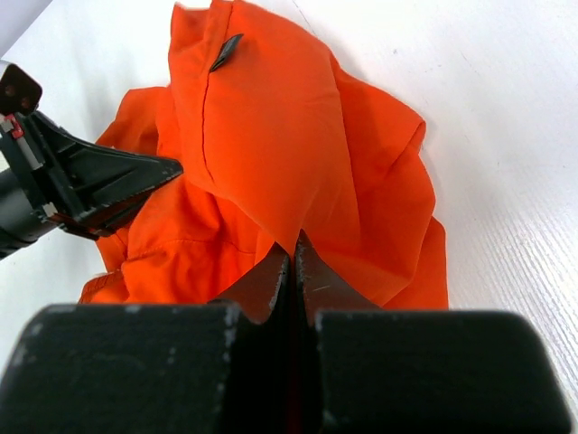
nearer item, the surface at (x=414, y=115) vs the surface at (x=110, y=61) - the surface at (x=414, y=115)
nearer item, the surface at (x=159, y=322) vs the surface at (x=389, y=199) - the surface at (x=159, y=322)
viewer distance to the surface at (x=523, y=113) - 24.7 cm
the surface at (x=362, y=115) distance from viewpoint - 27.9 cm
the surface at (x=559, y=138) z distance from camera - 23.5 cm
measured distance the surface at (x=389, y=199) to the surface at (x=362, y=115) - 7.2 cm
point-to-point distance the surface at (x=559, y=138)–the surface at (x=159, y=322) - 28.4 cm
